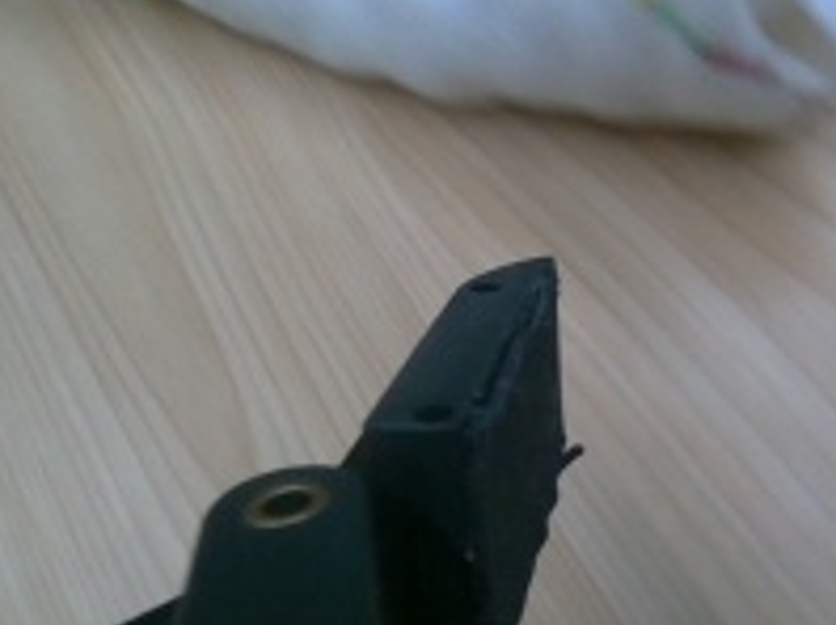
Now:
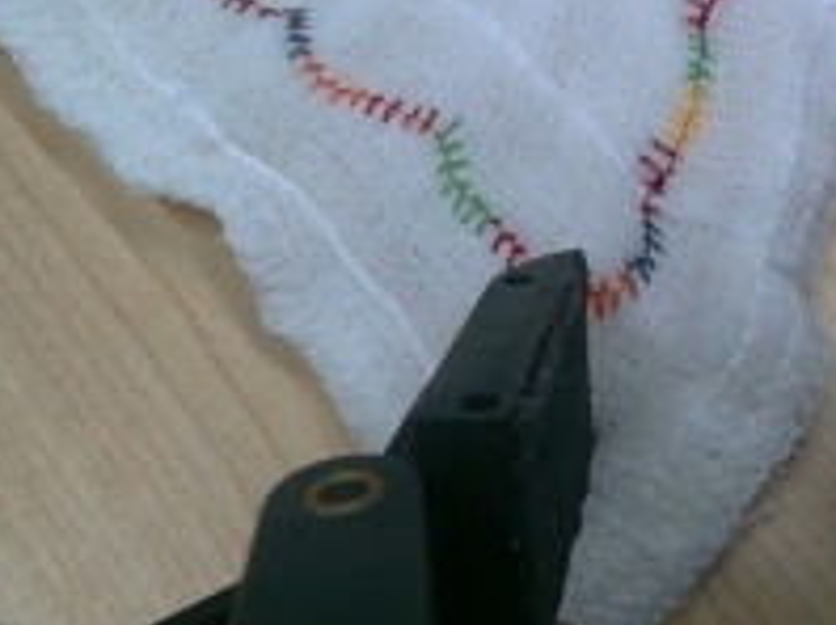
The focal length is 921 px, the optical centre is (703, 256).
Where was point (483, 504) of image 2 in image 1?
on the gripper
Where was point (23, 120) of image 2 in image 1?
out of view
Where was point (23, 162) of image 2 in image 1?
out of view
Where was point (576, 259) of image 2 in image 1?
on the gripper
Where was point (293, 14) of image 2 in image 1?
hidden
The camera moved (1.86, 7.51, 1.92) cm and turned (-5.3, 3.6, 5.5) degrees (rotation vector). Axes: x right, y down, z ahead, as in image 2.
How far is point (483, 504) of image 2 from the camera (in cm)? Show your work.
In image 1: it moves with the camera, so can't triangulate
Estimated depth ≈ 6.6 cm
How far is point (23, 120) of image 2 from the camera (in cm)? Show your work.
In image 1: out of view, so can't triangulate
Estimated depth ≈ 11.9 cm
